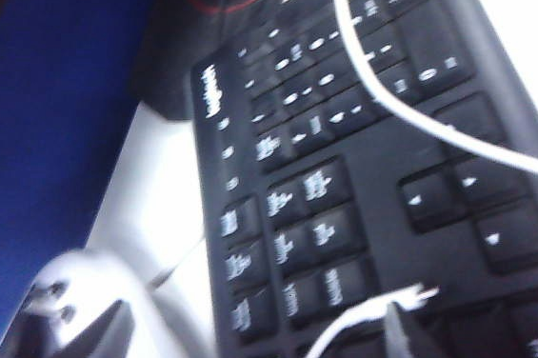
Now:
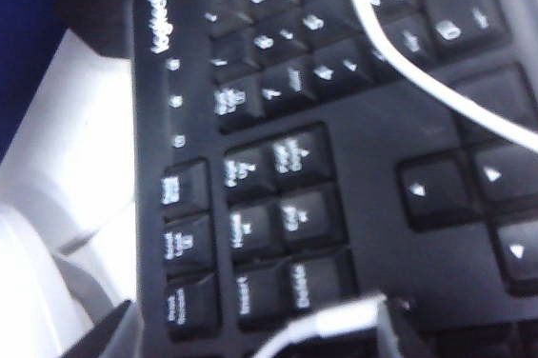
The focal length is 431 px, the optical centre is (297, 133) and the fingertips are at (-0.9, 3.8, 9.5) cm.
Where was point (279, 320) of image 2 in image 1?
[320, 317]
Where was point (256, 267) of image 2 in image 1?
[299, 276]
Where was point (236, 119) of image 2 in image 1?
[274, 160]
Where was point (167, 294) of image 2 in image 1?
[233, 307]
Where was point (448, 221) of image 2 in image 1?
[441, 222]
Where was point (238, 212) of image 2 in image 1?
[282, 234]
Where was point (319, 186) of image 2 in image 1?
[341, 205]
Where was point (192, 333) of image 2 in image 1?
[257, 335]
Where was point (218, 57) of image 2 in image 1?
[257, 114]
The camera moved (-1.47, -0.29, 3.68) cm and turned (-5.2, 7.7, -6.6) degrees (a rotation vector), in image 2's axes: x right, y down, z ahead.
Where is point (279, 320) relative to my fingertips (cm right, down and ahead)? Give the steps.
Match in image 1: (320, 317)
Lens distortion: small
Corrected for the turn = (320, 317) rotated by (5.2, -7.7, 6.6) degrees = (244, 271)
Disparity in y = 271 - 320 = -49 px
Pixels from centre = 271 - 133 = 138 px
Depth = (focal length × move down - pixels from centre × move ahead) / disparity = (431 × (-0.29) - 138 × 3.68) / (-49) = (-124.99 - 507.84) / (-49) = -632.83 / (-49) = 12.9 cm
Right of the camera = (x - centre x) × depth / focal length = (279 - 297) × 12.9 / 431 = -0.5 cm
Down from the camera = (y - centre y) × depth / focal length = (320 - 133) × 12.9 / 431 = 5.6 cm
From the fingertips = (right, down, depth) - fingertips = (-0.5, 5.6, 12.9) - (-0.9, 3.8, 9.5) = (0.4, 1.8, 3.4) cm
If I closed now, would that point be between the fingertips? no
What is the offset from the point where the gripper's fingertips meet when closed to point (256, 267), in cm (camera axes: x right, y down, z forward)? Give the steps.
Match in image 1: (299, 276)
Lens distortion: small
Corrected for the turn = (299, 276) rotated by (5.2, -7.7, 6.6) degrees = (227, 231)
Disparity in y = 231 - 267 = -36 px
Pixels from centre = 231 - 133 = 98 px
Depth = (focal length × move down - pixels from centre × move ahead) / disparity = (431 × (-0.29) - 98 × 3.68) / (-36) = (-124.99 - 360.64) / (-36) = -485.63 / (-36) = 13.5 cm
Right of the camera = (x - centre x) × depth / focal length = (256 - 297) × 13.5 / 431 = -1.3 cm
Down from the camera = (y - centre y) × depth / focal length = (267 - 133) × 13.5 / 431 = 4.2 cm
From the fingertips = (right, down, depth) - fingertips = (-1.3, 4.2, 13.5) - (-0.9, 3.8, 9.5) = (-0.4, 0.4, 4.0) cm
If I closed now, would that point be between the fingertips? no
